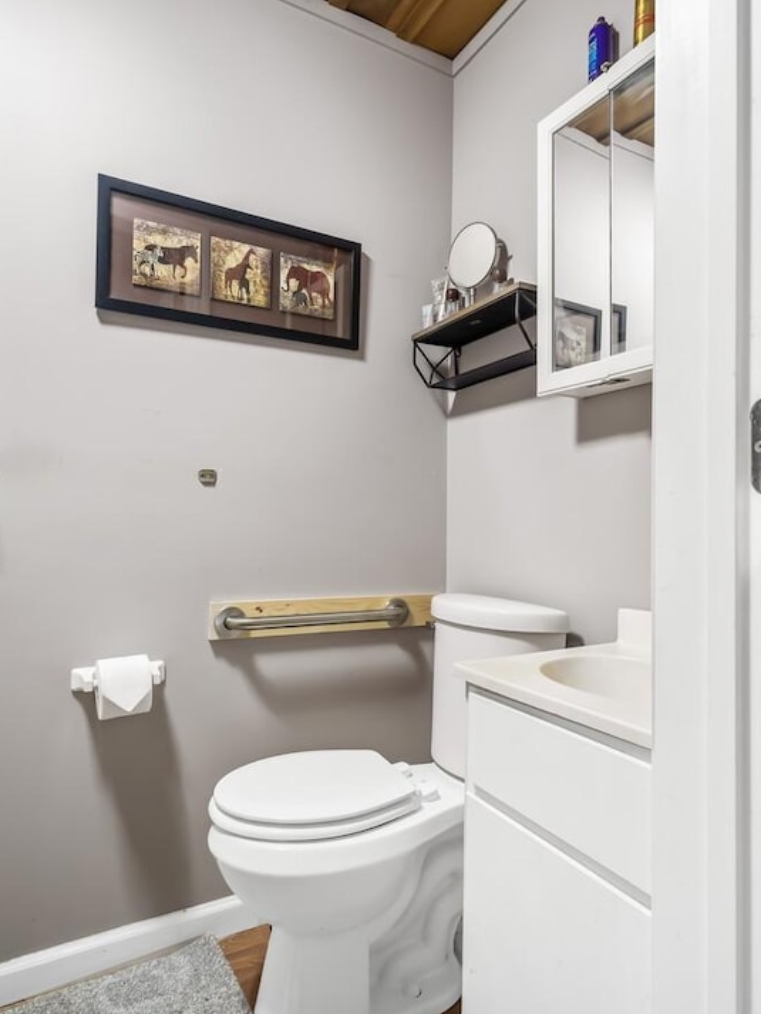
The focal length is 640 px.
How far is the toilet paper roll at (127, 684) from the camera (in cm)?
143.5
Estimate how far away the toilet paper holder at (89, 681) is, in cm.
145.5
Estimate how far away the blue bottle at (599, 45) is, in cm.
134.4
